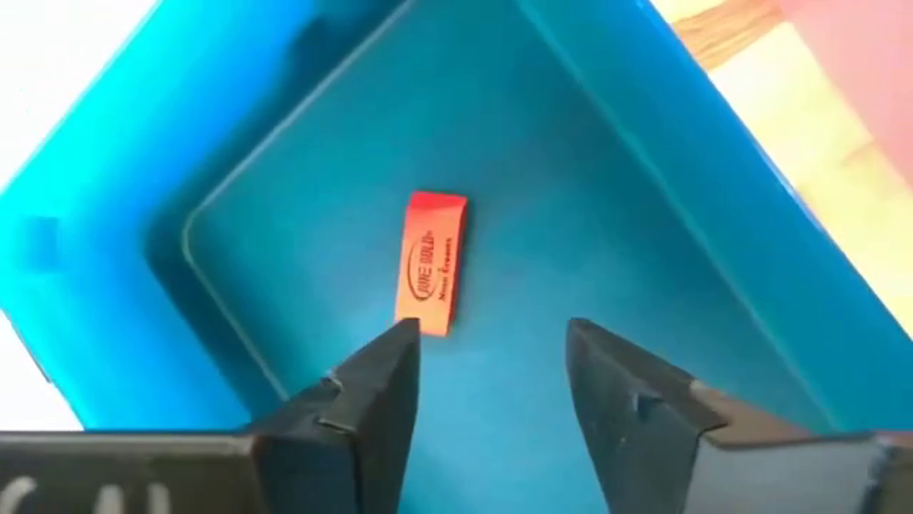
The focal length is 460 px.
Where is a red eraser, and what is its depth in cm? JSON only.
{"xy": [432, 263], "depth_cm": 16.4}
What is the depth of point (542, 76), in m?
0.153
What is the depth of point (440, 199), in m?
0.162
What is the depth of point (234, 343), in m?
0.194
